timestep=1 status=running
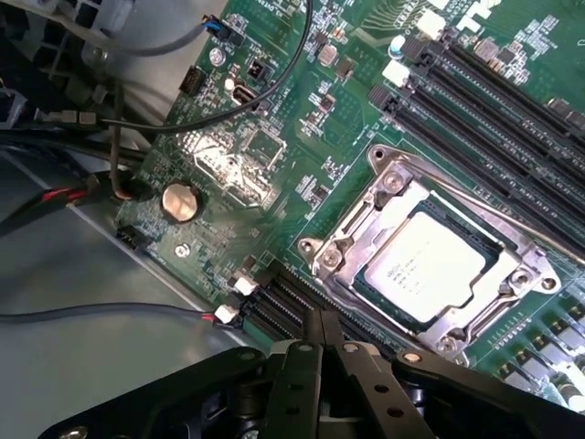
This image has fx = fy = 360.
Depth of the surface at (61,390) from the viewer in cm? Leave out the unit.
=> 12.4
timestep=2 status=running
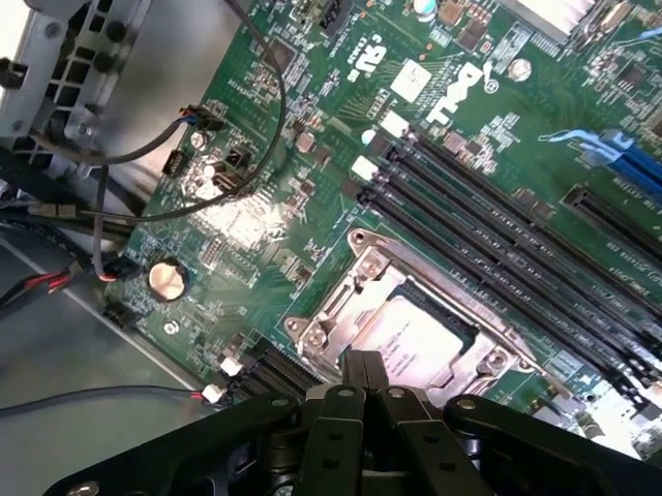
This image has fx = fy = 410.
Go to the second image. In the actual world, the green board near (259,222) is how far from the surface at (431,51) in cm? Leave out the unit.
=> 10.6
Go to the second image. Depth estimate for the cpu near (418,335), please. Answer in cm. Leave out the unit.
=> 18.3
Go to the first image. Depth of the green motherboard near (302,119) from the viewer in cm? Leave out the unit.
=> 16.7
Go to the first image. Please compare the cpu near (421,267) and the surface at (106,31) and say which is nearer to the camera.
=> cpu near (421,267)
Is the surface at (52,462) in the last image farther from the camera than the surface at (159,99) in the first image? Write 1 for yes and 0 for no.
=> 0
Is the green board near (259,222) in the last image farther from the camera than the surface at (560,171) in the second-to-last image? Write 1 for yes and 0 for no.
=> 1
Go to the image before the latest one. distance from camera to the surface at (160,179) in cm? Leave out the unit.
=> 19.2
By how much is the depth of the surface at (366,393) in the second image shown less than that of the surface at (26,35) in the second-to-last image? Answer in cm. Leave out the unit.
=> 4.2
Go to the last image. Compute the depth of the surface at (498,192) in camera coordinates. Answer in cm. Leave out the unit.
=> 16.6
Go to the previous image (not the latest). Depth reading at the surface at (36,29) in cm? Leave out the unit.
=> 16.2
